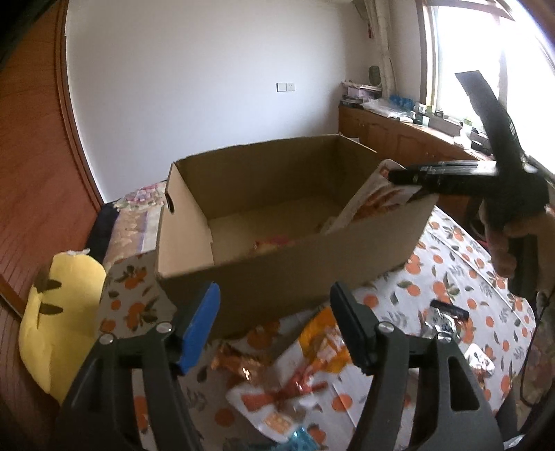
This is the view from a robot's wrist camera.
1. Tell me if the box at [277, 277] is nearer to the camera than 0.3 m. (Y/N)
Y
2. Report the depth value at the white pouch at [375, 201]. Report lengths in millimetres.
It's 237 mm away.
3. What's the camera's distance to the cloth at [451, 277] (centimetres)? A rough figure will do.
Its depth is about 24 cm.
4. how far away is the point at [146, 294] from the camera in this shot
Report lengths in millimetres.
About 255 mm from the camera.
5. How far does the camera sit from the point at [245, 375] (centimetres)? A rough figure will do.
Roughly 16 cm from the viewpoint.
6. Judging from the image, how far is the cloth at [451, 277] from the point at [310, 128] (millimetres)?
About 2054 mm.
